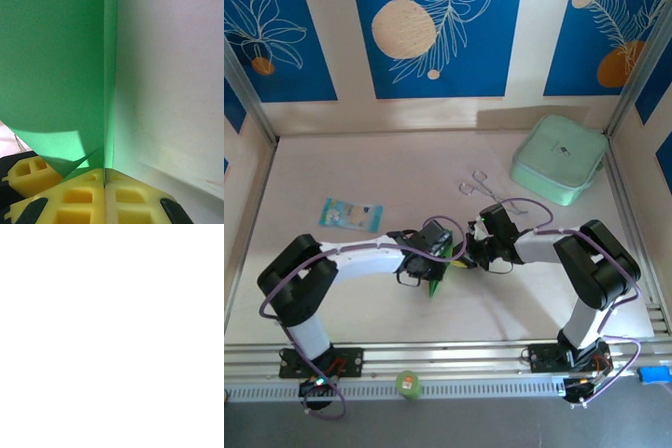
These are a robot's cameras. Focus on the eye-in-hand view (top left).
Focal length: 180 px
The displacement from the fingertips to the paper at pixel (38, 61) in the end-effector frame is 0.031 metres left, 0.055 metres up and 0.017 metres forward.
